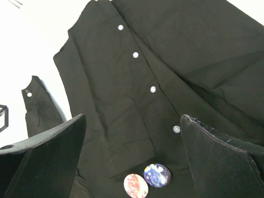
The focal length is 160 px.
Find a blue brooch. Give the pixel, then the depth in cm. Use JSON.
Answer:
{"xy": [157, 174], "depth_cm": 24.8}

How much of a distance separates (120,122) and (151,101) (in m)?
0.074

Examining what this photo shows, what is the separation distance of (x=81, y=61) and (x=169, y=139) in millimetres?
302

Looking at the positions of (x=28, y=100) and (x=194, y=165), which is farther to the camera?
(x=28, y=100)

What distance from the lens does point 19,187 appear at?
66mm

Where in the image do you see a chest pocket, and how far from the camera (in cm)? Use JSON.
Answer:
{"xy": [127, 136], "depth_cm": 30.1}

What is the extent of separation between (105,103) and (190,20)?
0.236 m

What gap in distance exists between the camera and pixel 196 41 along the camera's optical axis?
0.282 meters

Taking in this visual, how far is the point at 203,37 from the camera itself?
279mm

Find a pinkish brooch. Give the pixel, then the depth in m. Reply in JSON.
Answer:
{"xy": [136, 185], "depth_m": 0.263}

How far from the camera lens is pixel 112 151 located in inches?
12.11

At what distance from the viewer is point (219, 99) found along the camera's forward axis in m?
0.239

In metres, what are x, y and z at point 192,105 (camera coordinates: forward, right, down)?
(0.251, 0.092, 0.008)

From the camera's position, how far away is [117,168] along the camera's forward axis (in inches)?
11.58

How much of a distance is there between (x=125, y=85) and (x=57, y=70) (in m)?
0.257

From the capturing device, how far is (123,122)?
1.025 ft

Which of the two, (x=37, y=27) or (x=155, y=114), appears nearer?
(x=155, y=114)

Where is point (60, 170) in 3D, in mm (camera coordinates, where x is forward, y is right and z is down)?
(99, -45, 43)

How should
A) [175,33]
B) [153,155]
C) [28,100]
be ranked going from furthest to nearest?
[28,100], [175,33], [153,155]

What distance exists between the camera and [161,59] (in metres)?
0.305
